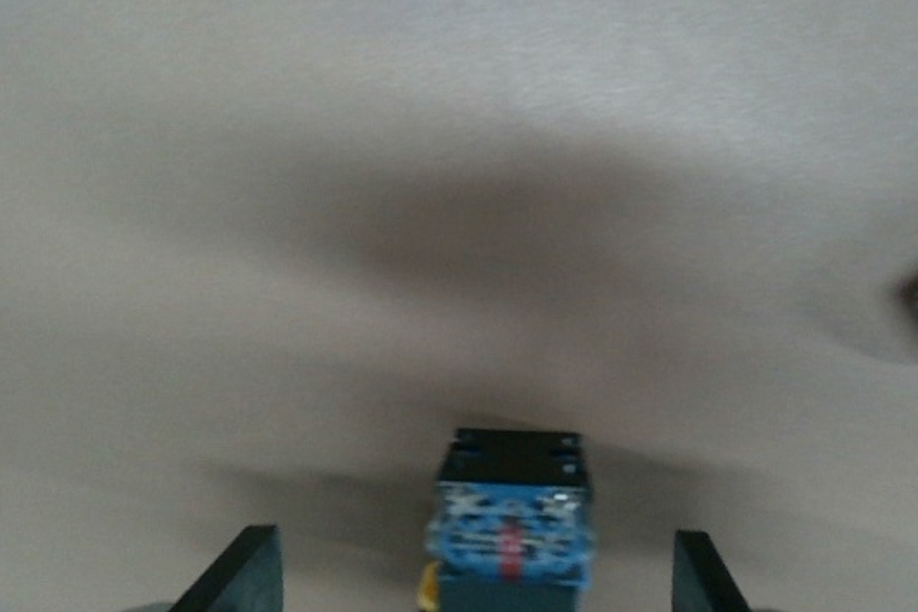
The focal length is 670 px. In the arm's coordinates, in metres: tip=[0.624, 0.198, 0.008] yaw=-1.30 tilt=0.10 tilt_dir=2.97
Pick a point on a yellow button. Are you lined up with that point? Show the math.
Yellow button: at (430, 590)
Where the gripper would land: (483, 545)
Error right in the picture: about -0.011 m
Error up in the picture: about -0.006 m
Picture right, in the arm's axes = (cos(yaw), sin(yaw)) = (cos(-1.30), sin(-1.30)) = (0.267, -0.964)
Picture up, in the arm's axes = (-sin(yaw), cos(yaw)) = (0.964, 0.267)
Move = error right * picture right + error up * picture up = -0.011 * (0.267, -0.964) + (-0.006) * (0.964, 0.267) = (-0.009, 0.009) m
Goal = tip + move = (0.624, 0.198) + (-0.009, 0.009) = (0.615, 0.207) m
Distance to move = sqrt((-0.009)^2 + 0.009^2) = 0.013 m
Lined up (within 0.02 m)? 0.013 < 0.02, so yes
